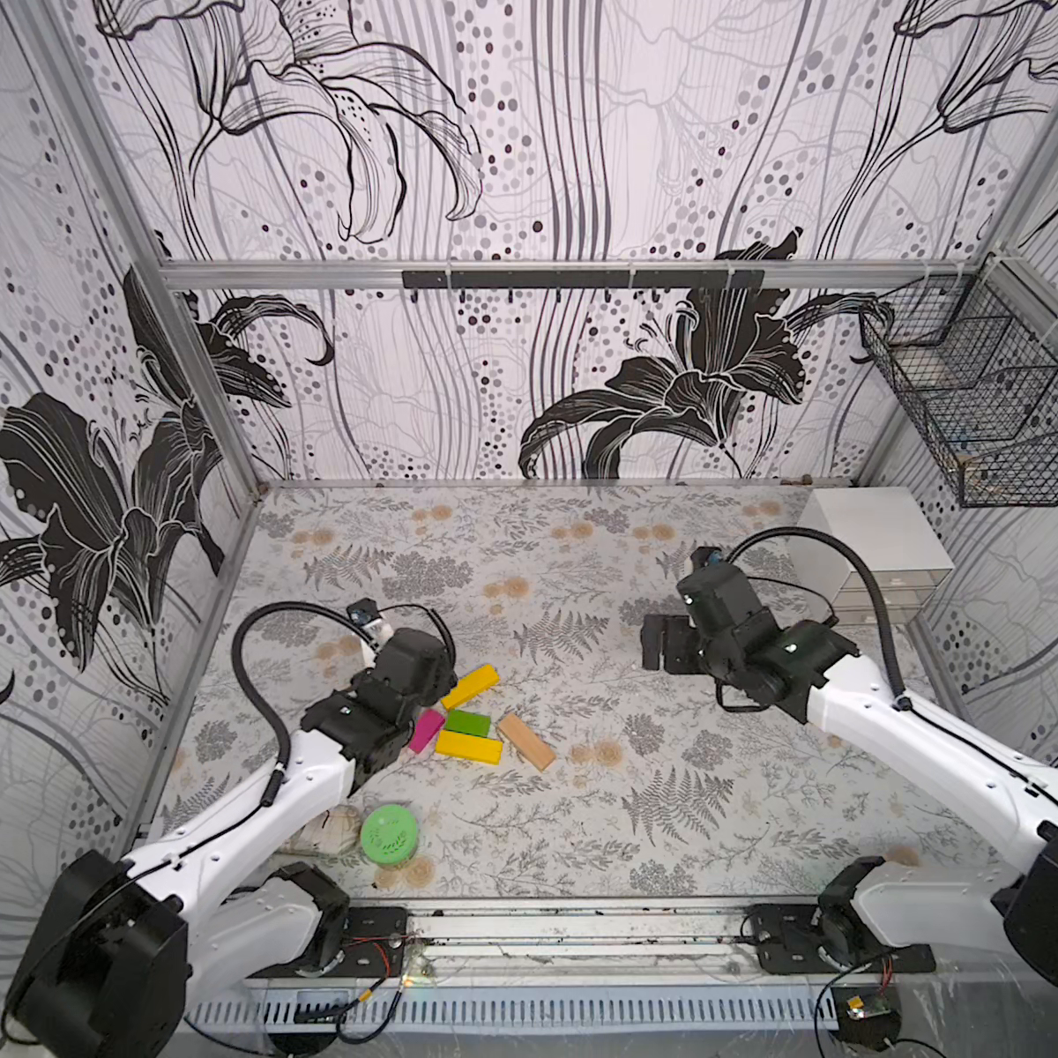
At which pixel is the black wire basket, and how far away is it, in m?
(1000, 391), 0.908 m
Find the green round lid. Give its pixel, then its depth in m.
(389, 834), 0.791 m
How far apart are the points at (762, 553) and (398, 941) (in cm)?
81.1
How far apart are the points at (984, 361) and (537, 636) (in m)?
0.758
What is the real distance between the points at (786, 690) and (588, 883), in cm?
40.2
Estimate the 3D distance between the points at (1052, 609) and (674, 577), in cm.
50.3
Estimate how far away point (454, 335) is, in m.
1.040
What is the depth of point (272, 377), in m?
1.089
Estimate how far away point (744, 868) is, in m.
0.808
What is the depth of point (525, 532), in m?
1.166
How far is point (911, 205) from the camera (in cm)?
88.6
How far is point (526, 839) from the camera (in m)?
0.832
